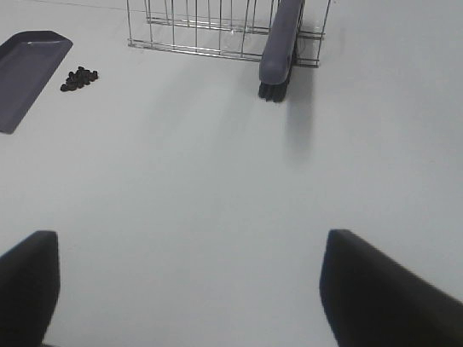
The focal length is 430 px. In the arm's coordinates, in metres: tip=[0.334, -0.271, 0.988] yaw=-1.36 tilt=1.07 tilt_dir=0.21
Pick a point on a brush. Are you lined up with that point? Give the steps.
Brush: at (280, 31)
Spot straight below the gripper: below the picture
Offset right in the picture ≈ 0.107 m
Offset up in the picture ≈ 0.358 m
Picture right, in the arm's axes = (cos(yaw), sin(yaw)) = (cos(-1.36), sin(-1.36)) = (0.209, -0.978)
Picture up, in the arm's axes = (-sin(yaw), cos(yaw)) = (0.978, 0.209)
Move = offset right × picture right + offset up × picture up = 0.107 × (0.209, -0.978) + 0.358 × (0.978, 0.209) = (0.372, -0.030) m
New position = tip + move = (0.334, -0.271) + (0.372, -0.030) = (0.706, -0.301) m
Length of the move = √(0.372² + (-0.030)²) = 0.373 m
Lined up (within 0.02 m)? 0.373 ≥ 0.02, so no
